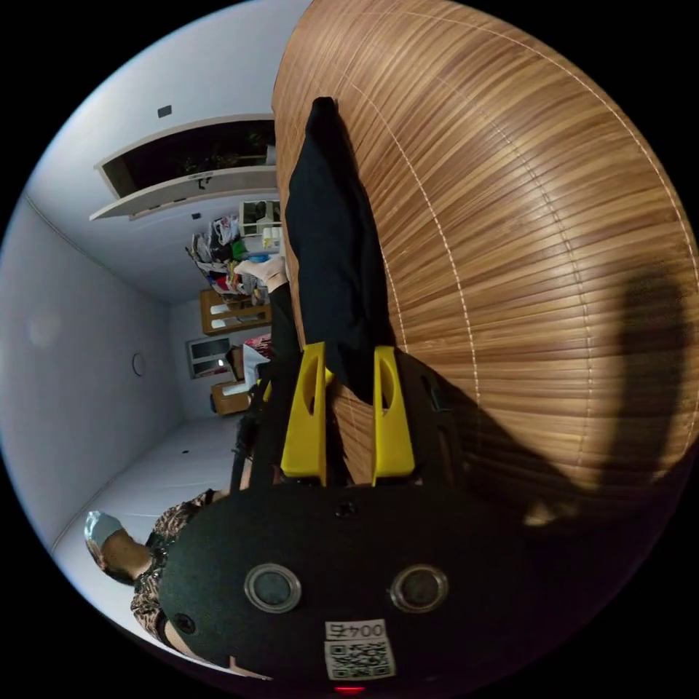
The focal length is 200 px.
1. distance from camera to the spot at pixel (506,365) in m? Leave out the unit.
0.092
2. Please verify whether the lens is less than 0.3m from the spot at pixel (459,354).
Yes
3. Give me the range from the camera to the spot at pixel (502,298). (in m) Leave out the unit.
0.086
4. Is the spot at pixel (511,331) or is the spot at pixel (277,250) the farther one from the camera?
spot at pixel (277,250)
